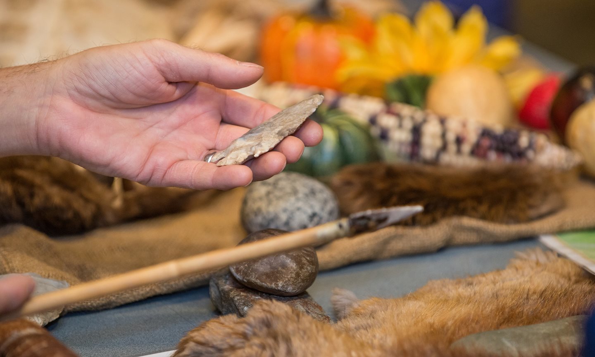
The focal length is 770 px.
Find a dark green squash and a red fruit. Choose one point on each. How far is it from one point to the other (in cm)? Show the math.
Dark green squash: pixel (336, 146), depth ≈ 62.0 cm
Red fruit: pixel (539, 103), depth ≈ 73.6 cm
Difference in the image plane ≈ 20.4 cm
Depth difference = 73.6 - 62.0 = 11.6 cm
Distance = sqrt(difference in the image plane^2 + depth difference^2) = sqrt(20.4^2 + 11.6^2) = 23.5 cm
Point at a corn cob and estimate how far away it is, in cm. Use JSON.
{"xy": [433, 132], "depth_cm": 63.0}
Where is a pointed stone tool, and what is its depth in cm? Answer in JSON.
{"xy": [266, 134], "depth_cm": 44.7}
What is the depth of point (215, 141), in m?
0.493
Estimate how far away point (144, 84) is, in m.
0.460
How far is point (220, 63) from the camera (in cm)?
44.9
